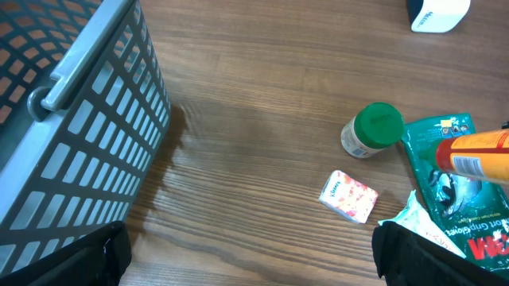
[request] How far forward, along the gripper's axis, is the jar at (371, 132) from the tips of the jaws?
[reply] 10.6 inches
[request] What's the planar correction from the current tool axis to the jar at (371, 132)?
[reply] right by 6.6 inches / down by 3.0 inches
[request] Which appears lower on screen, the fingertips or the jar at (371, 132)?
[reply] the fingertips
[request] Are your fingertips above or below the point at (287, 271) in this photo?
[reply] above
